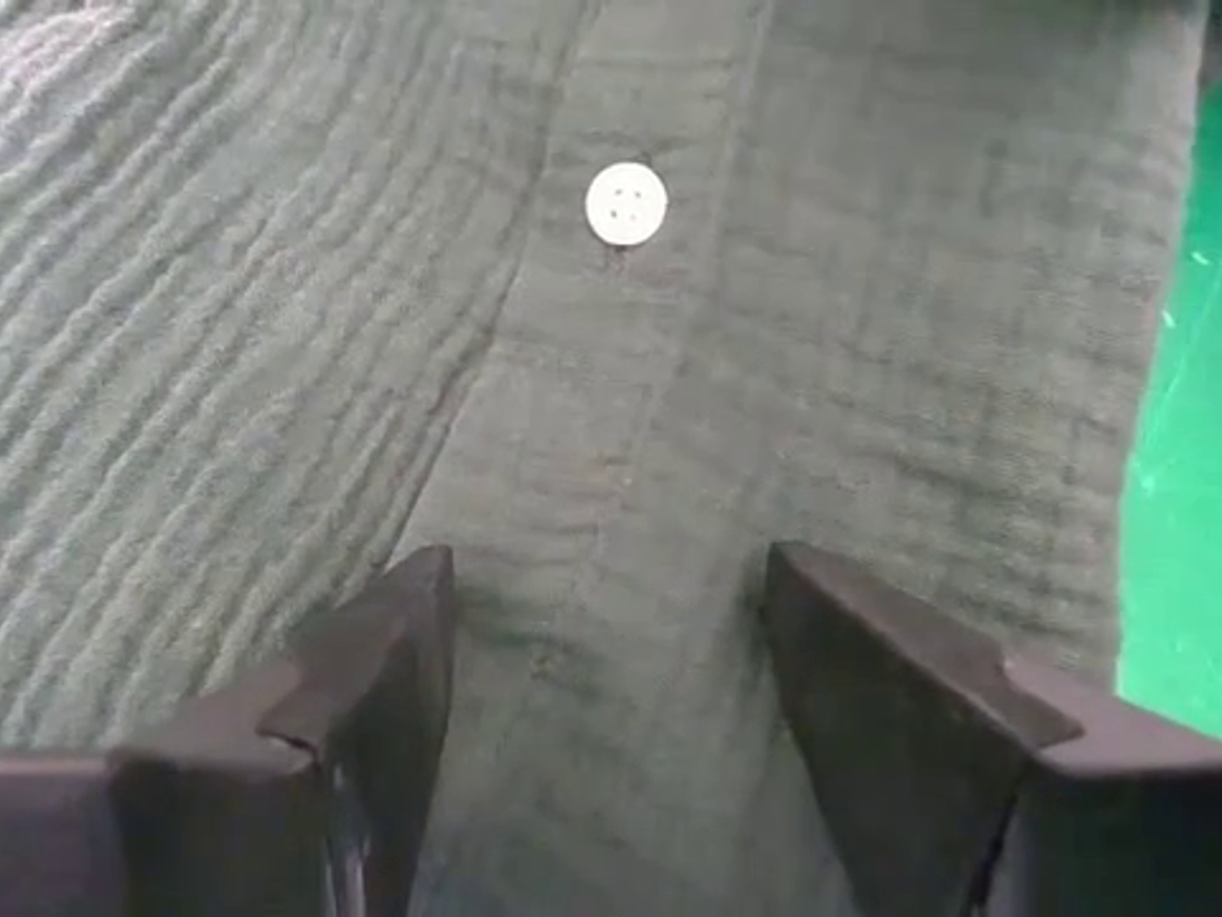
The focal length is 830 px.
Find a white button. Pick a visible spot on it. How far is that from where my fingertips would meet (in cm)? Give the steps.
Where the fingertips would meet: at (610, 602), depth ≈ 10.9 cm
White button: at (625, 199), depth ≈ 11.6 cm
Forward = object depth - fingertip depth = 11.6 - 10.9 = 0.7 cm
Right of the fingertips ≈ 0.3 cm
Down from the fingertips ≈ -5.5 cm
Straight-line distance = sqrt(forward^2 + right^2 + down^2) = sqrt(0.7^2 + 0.3^2 + (-5.5)^2) = 5.6 cm
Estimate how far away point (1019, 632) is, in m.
0.097
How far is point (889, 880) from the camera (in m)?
0.078
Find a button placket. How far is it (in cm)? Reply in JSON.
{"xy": [607, 587], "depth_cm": 10.3}
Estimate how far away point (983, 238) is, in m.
0.109
